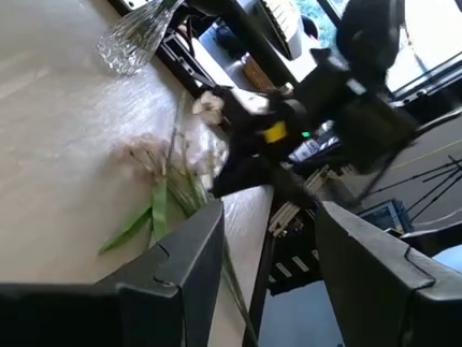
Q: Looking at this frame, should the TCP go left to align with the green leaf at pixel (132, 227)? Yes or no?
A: yes
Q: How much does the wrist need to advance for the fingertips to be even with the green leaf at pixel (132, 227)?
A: 8.8 in
